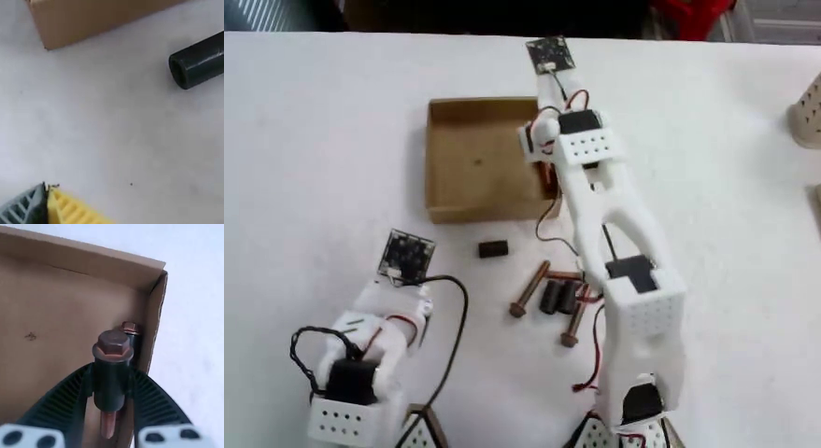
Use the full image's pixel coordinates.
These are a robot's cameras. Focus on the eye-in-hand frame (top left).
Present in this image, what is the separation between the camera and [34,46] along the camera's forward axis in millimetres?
190

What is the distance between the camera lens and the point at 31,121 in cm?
17.3

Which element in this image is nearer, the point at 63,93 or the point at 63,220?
the point at 63,220

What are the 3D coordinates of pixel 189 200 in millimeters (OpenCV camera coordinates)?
(34, 39, 157)

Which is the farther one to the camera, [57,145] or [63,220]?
[57,145]

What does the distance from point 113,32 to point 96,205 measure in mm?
92

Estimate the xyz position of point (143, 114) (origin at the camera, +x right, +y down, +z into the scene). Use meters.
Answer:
(0.015, 0.001, 0.173)

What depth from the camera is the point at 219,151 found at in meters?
0.165

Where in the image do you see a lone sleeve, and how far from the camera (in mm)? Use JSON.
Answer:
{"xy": [211, 55], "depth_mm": 166}

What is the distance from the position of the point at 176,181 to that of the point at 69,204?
0.061 m

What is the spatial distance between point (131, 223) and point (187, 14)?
11.2 cm

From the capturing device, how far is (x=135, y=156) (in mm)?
165

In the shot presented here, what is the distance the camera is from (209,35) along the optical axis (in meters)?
0.187

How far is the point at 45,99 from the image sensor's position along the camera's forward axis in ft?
0.583

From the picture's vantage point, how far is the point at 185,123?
171 millimetres

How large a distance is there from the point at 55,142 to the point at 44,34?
5.4 cm

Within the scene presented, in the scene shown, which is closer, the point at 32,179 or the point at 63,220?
the point at 63,220

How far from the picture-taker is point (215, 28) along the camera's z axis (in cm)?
18.9
